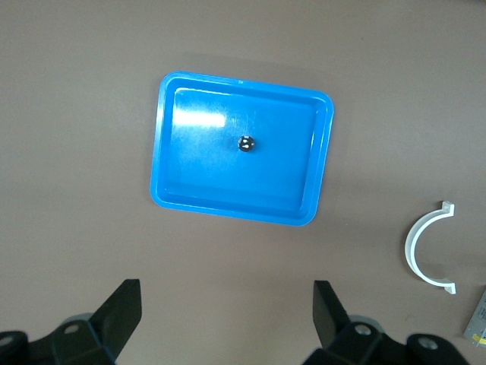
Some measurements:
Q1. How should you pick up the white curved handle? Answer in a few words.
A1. Grip it across its curved bar

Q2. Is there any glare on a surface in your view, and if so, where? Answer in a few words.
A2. Yes, on the blue tray's upper left

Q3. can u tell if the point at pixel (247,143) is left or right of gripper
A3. right

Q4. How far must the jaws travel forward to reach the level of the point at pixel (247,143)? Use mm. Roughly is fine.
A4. 395 mm

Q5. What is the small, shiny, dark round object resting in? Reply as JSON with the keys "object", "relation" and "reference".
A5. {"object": "small shiny dark round object", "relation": "in", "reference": "blue tray"}

